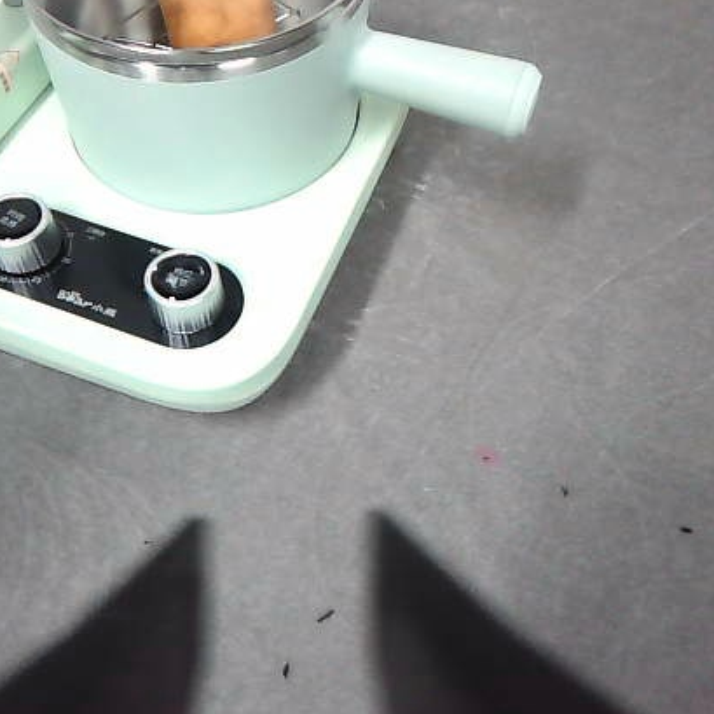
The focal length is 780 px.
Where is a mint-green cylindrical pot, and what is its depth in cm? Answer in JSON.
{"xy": [222, 128], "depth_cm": 33.9}
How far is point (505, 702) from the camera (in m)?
0.073
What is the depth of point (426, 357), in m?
0.401
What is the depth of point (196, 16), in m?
0.348
